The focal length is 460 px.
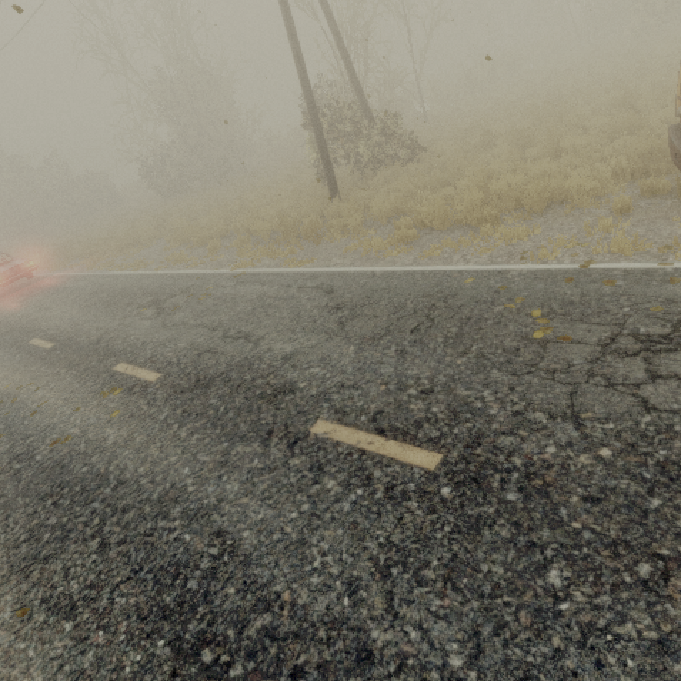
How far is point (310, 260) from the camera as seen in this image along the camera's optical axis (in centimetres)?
1002

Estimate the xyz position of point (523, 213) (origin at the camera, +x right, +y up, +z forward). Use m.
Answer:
(3.47, 2.40, 8.27)

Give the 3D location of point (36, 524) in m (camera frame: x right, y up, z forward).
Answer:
(-3.21, -1.96, 5.26)

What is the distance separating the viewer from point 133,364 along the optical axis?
316 inches

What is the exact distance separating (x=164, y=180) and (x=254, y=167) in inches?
215

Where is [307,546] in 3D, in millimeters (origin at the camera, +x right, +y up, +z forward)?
(-234, -1571, 3580)

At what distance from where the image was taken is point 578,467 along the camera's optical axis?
3.19m

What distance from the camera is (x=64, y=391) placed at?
26.7 ft

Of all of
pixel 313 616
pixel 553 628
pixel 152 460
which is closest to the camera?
pixel 553 628

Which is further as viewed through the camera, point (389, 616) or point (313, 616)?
point (313, 616)

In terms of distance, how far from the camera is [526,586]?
269 centimetres

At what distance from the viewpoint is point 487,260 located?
7.07m

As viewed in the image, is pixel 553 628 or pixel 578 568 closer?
pixel 553 628

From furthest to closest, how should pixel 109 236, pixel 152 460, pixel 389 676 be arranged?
pixel 109 236 → pixel 152 460 → pixel 389 676

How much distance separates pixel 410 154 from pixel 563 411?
12.6m

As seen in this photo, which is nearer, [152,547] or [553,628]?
[553,628]

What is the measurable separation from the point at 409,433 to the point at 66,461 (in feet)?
14.9

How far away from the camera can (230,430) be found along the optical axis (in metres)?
5.29

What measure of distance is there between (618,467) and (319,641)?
231 cm
